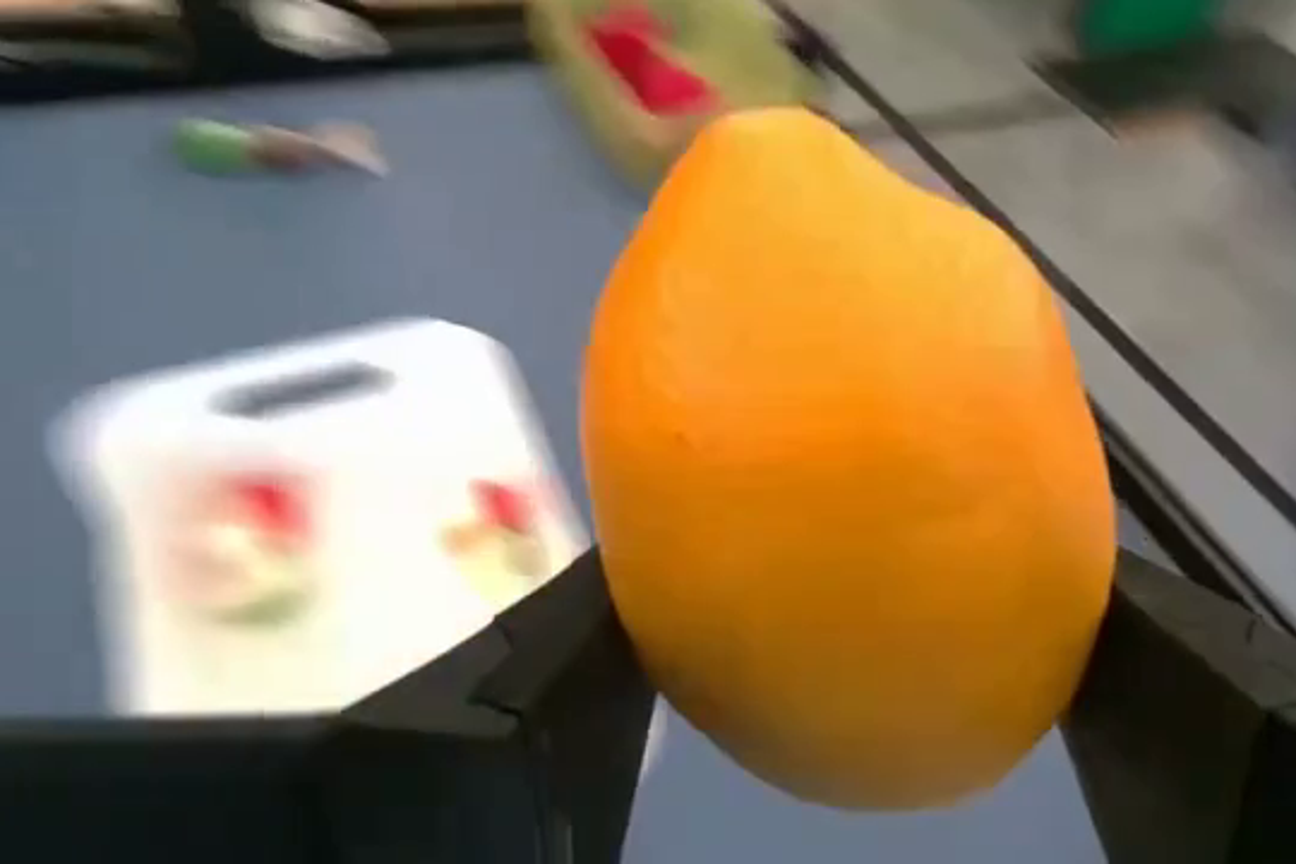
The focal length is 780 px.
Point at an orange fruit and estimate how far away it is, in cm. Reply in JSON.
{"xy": [850, 457], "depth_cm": 6.7}
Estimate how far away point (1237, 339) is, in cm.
201.6
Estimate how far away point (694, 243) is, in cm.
7.1
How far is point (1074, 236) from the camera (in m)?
2.168
